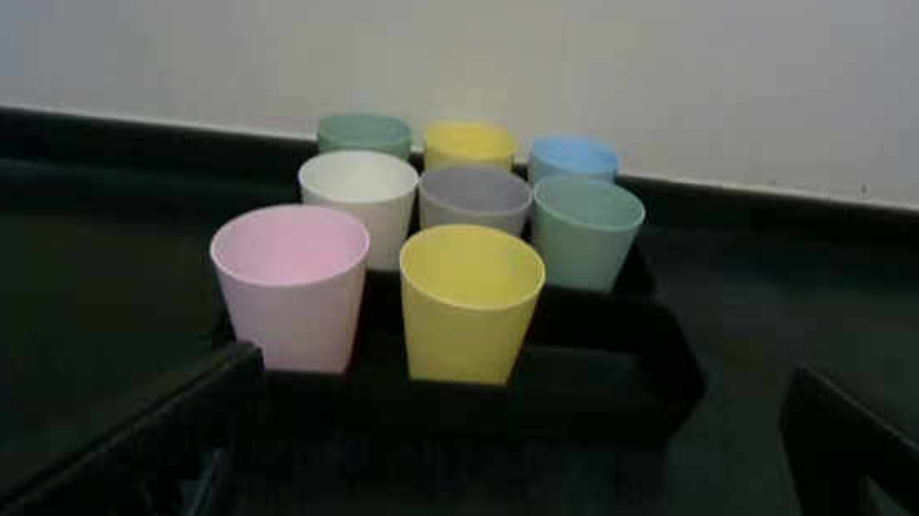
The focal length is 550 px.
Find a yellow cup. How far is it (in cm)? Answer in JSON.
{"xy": [471, 268], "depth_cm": 31.3}
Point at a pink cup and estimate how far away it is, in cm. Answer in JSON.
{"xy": [289, 251], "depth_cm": 30.1}
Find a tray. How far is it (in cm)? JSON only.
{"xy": [602, 377], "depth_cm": 34.0}
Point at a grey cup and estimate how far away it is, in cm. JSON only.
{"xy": [471, 194], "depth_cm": 37.8}
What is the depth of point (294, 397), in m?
0.27
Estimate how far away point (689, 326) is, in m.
0.41
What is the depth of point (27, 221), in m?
0.41
